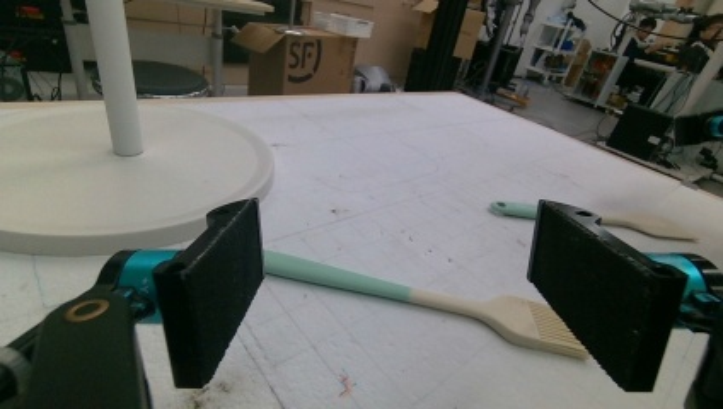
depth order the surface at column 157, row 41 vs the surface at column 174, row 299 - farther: The surface at column 157, row 41.
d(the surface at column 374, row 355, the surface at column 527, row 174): 325 mm.
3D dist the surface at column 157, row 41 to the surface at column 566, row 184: 1871 mm.
